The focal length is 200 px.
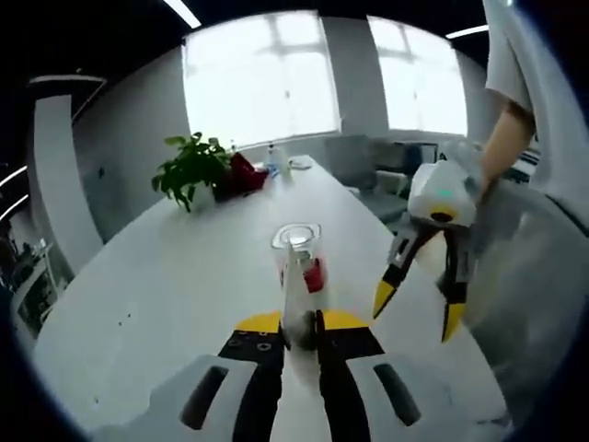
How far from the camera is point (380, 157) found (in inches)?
87.01

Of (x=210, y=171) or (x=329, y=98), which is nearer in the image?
(x=210, y=171)

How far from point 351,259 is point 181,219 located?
0.704 metres

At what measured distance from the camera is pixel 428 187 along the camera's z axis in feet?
0.472

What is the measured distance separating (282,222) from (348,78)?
91.55 inches

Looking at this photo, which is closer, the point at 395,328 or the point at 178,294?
the point at 395,328

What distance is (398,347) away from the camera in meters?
0.190

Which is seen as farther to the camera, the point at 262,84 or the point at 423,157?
the point at 423,157

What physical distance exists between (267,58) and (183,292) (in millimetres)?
2508

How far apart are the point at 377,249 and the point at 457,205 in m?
0.271

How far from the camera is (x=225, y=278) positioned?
1.210 feet

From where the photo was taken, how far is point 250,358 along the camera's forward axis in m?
0.061

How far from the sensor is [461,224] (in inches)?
5.58

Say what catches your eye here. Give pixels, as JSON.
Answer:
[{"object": "white tube", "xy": [297, 299]}]

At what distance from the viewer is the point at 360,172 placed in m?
1.598

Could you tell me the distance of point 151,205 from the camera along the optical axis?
83.85 inches

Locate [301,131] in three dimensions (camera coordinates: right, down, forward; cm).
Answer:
(3.1, -107.5, 216.6)

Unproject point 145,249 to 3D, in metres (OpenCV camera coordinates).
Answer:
(-0.540, 0.098, 0.529)
